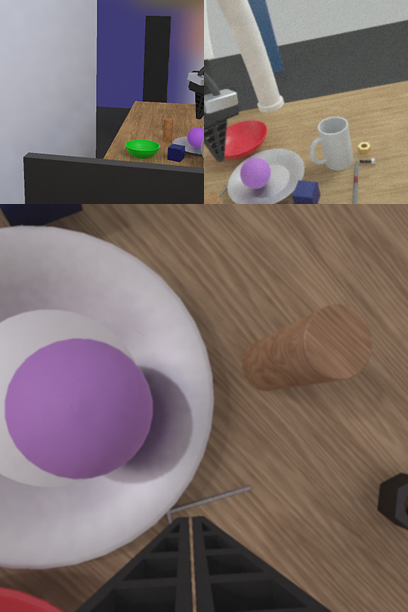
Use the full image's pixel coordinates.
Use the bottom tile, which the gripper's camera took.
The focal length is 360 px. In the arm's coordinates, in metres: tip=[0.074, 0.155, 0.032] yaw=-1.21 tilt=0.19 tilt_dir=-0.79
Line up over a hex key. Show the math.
Hex key: at (204, 501)
Where the gripper would land: (168, 496)
Gap right in the image: about 0.024 m
Gap up in the image: about -0.009 m
Image right, in the arm's axes = (cos(yaw), sin(yaw)) = (cos(-1.21), sin(-1.21)) = (0.353, -0.936)
Image up, in the arm's axes = (-sin(yaw), cos(yaw)) = (0.936, 0.353)
Move = gap right * image right + gap up * image up = 0.024 * (0.353, -0.936) + (-0.009) * (0.936, 0.353) = (0.000, -0.026) m
Target = tip + move = (0.074, 0.155) + (0.000, -0.026) = (0.074, 0.129) m
Distance to move = sqrt(0.000^2 + (-0.026)^2) = 0.026 m
Already lined up (within 0.02 m)? 0.026 >= 0.02, so no
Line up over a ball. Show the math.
Ball: at (78, 408)
Where the gripper would land: (168, 496)
Gap right in the image: about -0.040 m
Gap up in the image: about 0.050 m
Image right, in the arm's axes = (cos(yaw), sin(yaw)) = (cos(-1.21), sin(-1.21)) = (0.353, -0.936)
Image up, in the arm's axes = (-sin(yaw), cos(yaw)) = (0.936, 0.353)
Move = gap right * image right + gap up * image up = -0.040 * (0.353, -0.936) + 0.050 * (0.936, 0.353) = (0.033, 0.055) m
Target = tip + move = (0.074, 0.155) + (0.033, 0.055) = (0.107, 0.210) m
Distance to move = sqrt(0.033^2 + 0.055^2) = 0.064 m
Already lined up (within 0.02 m)? 0.064 >= 0.02, so no
